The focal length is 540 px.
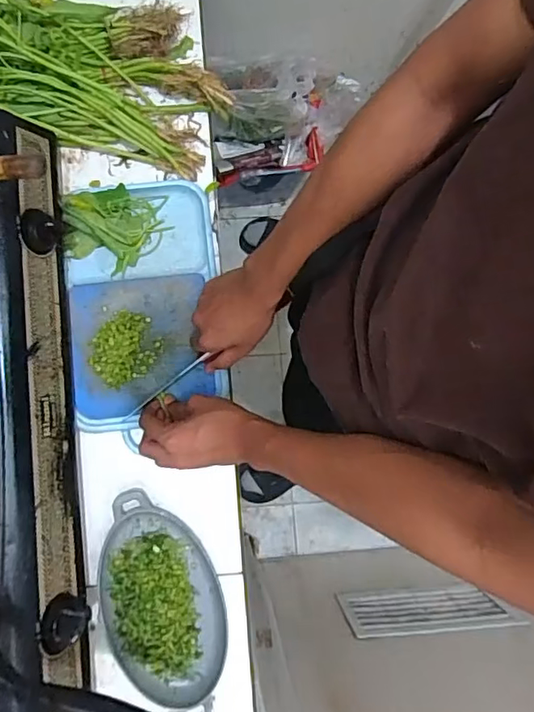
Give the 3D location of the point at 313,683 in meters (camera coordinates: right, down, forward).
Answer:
(0.066, 0.498, 0.959)

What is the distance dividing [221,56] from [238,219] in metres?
0.537

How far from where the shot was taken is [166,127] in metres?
0.677

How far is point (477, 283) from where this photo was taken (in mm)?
352

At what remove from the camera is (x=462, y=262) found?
0.354m

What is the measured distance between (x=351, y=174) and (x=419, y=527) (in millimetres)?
272

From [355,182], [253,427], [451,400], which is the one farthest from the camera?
[253,427]

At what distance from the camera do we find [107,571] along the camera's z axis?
0.669 m

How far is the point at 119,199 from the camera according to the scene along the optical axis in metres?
0.649

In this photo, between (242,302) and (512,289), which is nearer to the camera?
(512,289)

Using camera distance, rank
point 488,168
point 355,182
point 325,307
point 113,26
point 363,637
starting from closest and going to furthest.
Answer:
point 488,168
point 355,182
point 325,307
point 113,26
point 363,637

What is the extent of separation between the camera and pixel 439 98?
38.2 cm

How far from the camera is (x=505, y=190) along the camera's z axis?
32.5cm

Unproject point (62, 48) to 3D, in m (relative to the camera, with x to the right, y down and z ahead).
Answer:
(-0.269, -0.408, 0.631)

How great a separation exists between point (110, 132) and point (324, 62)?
65.4 cm

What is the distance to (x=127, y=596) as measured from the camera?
2.172 feet

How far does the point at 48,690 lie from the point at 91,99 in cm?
61.9

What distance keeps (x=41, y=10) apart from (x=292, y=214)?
1.443ft

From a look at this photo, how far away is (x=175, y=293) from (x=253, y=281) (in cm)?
14.7

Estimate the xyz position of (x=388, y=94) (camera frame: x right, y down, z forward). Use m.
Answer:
(0.091, -0.201, 0.389)

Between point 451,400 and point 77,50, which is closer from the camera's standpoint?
point 451,400

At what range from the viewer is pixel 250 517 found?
4.982 feet
